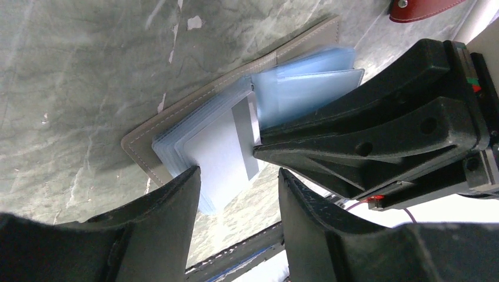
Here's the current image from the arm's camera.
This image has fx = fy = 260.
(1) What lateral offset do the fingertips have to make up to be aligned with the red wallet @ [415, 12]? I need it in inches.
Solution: About 5.5 inches right, I think.
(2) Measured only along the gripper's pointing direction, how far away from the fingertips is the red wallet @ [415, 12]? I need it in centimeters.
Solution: Around 13.0 centimeters to go.
